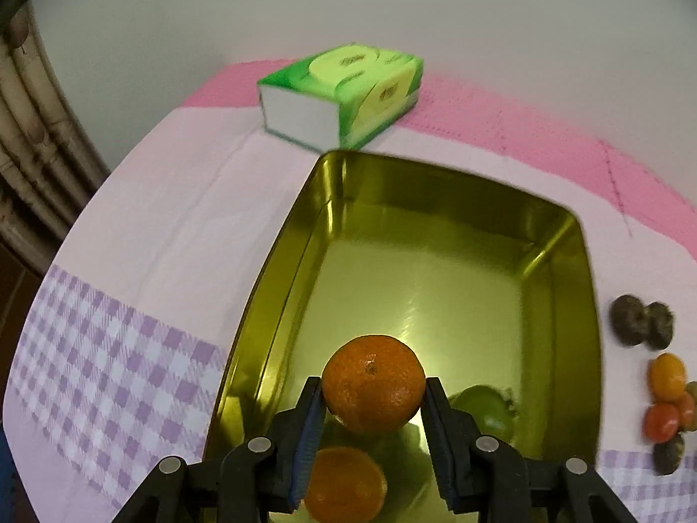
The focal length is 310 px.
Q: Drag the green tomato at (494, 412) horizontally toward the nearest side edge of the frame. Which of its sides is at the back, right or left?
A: left
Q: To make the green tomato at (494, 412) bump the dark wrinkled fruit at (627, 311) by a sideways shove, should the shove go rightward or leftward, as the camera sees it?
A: rightward
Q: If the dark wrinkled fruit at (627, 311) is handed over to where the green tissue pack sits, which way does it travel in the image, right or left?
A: left
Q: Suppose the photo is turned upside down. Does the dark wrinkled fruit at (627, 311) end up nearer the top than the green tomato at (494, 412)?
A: no
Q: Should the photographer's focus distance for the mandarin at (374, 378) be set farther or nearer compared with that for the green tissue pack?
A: nearer
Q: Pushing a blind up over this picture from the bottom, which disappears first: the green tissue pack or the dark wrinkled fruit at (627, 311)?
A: the dark wrinkled fruit
